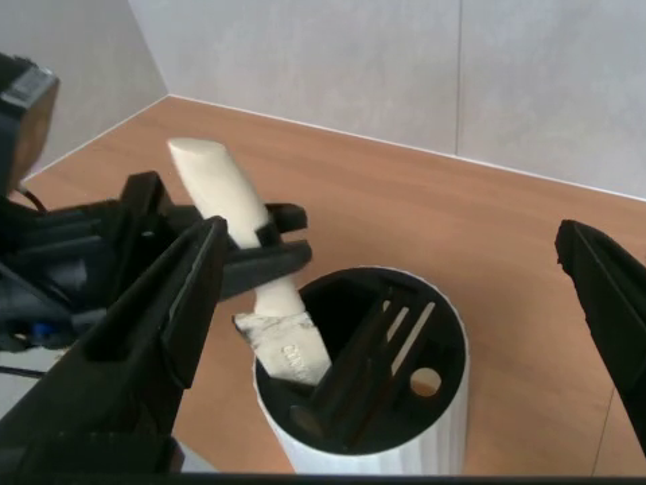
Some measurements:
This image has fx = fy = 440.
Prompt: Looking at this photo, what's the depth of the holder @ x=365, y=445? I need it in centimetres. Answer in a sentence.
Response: The depth is 26 centimeters.

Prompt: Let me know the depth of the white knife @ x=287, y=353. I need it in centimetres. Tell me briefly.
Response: About 29 centimeters from the camera.

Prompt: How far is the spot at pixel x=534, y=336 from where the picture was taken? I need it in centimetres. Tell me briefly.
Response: 50 centimeters, roughly.

